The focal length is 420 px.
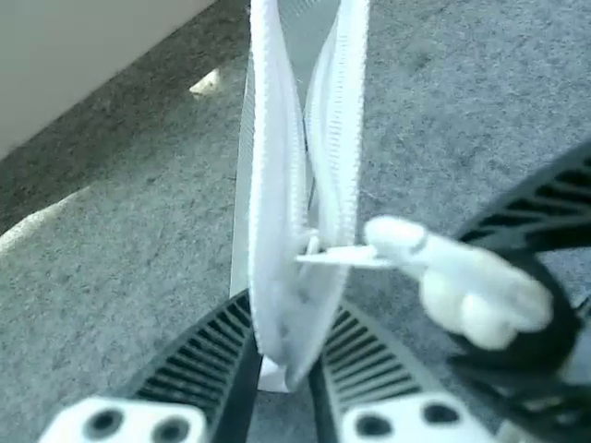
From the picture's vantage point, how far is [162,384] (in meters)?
0.084

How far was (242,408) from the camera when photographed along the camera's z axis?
91 mm

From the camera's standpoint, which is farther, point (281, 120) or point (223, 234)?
point (223, 234)

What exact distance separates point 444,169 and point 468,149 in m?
0.025

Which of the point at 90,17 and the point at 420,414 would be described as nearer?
the point at 420,414

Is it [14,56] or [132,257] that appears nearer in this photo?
[132,257]

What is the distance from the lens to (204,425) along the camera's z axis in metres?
0.073

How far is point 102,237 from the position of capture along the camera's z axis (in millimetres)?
337

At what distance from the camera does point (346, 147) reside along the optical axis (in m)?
0.093

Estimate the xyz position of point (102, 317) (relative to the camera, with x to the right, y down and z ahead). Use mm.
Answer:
(-138, 68, 301)

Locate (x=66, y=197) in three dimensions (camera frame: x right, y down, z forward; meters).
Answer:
(-0.199, -0.021, 0.367)

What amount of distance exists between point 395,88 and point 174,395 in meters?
0.326

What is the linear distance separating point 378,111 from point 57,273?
0.941 ft

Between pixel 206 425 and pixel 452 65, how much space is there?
35.6 cm

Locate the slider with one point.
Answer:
(312,245)

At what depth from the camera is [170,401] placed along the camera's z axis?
8.0 cm

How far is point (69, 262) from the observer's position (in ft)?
1.087

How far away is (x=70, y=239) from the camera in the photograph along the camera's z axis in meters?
0.343
